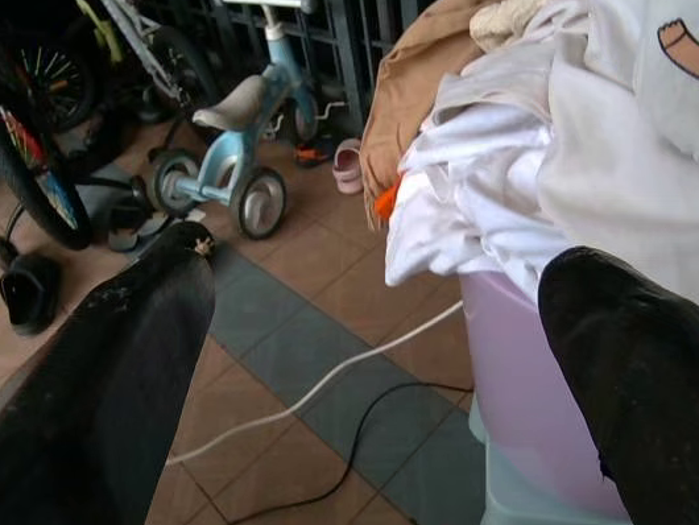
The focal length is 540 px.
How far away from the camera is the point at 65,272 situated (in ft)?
4.109

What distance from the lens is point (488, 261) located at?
29.8 centimetres

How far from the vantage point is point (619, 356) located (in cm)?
7.6

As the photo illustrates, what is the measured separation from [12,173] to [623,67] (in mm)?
1136

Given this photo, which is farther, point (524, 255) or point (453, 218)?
point (453, 218)

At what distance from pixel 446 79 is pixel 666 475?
316mm

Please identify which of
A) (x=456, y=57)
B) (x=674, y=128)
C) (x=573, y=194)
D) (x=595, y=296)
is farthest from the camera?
(x=456, y=57)

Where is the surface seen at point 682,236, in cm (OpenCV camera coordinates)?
(12.5, -1.0, 19.9)

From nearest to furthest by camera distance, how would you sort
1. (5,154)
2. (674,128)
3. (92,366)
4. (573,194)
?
(92,366), (674,128), (573,194), (5,154)

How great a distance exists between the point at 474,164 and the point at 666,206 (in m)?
0.116

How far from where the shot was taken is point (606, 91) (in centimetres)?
23.2

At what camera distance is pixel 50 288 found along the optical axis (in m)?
1.184

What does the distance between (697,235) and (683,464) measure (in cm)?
16.2

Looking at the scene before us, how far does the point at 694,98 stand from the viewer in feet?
0.621

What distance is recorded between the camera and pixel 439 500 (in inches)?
32.47

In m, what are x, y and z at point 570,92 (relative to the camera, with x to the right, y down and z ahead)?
(0.104, -0.080, 0.249)

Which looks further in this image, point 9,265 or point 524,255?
point 9,265

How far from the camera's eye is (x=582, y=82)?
244 mm

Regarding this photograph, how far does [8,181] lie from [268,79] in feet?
1.938

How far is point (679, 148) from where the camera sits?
199mm

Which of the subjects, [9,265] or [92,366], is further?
[9,265]

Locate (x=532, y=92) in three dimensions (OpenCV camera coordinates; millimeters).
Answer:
(94, -87, 270)

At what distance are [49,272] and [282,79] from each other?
0.700 meters
